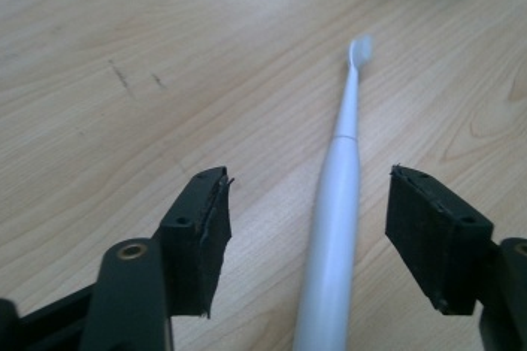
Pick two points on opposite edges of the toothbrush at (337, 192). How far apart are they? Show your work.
Actual size ≈ 2.3 cm
Endpoints: (317, 191), (359, 195)
Apparent size = √((359 − 317)² + (195 − 191)²) = 42 px
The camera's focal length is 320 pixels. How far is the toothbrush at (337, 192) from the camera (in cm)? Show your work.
Distance = focal length × actual size / apparent size = 320 × 2.3 / 42 = 17.5 cm
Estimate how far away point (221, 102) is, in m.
0.22
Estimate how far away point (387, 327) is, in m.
0.17
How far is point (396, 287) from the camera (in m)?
0.18
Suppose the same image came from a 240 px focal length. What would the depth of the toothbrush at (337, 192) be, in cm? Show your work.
Distance = focal length × actual size / apparent size = 240 × 2.3 / 42 = 13.1 cm
